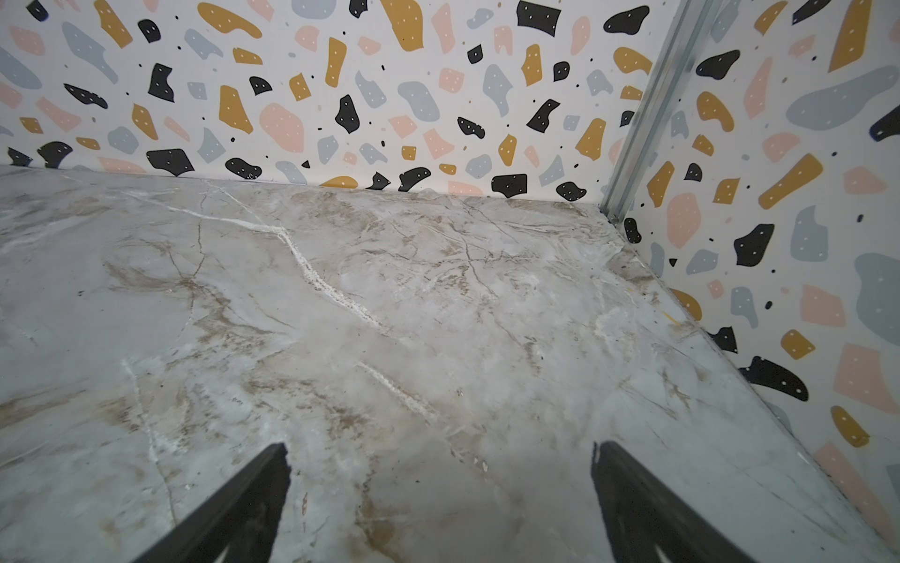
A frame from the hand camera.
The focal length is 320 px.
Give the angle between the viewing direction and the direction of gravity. 51°.
